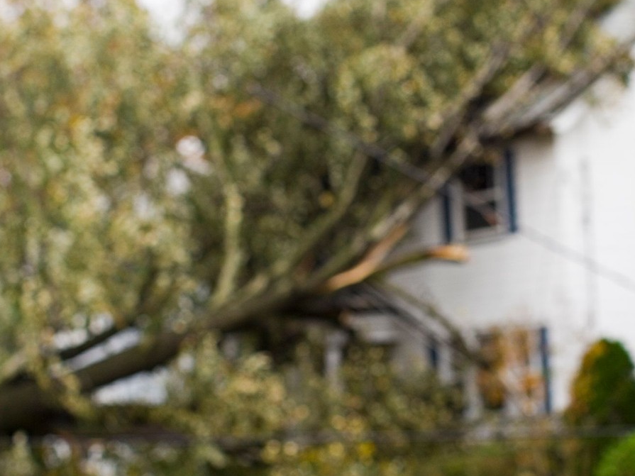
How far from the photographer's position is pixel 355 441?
15975 mm

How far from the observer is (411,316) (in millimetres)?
19504

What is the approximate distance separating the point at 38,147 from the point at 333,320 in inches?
225

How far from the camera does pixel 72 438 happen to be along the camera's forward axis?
51.6 ft

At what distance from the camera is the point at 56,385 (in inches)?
593

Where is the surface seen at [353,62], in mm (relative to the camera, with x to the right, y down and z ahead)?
(473, -2286, 17063)

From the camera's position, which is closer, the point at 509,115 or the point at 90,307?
the point at 90,307

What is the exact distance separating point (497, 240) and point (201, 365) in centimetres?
626

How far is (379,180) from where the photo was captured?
18540 mm

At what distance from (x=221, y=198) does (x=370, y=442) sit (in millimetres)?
3799

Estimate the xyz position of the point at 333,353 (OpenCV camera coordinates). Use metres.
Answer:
(0.24, 1.71, 19.36)

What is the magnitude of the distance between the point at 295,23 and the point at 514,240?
195 inches

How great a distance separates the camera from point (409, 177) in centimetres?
1835

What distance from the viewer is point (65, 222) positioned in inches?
587

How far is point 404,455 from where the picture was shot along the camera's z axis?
696 inches

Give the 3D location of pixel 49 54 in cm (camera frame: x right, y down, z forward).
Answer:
(-317, -217, 1570)

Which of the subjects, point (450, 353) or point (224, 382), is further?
point (450, 353)

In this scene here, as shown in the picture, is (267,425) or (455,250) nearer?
(267,425)

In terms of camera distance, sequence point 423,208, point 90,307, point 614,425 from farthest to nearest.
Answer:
point 423,208 > point 614,425 > point 90,307

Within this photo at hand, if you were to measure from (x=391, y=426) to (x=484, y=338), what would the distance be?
234 centimetres

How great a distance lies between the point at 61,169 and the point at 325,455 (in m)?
4.78

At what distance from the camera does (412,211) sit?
1883cm

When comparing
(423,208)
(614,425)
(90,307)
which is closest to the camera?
(90,307)
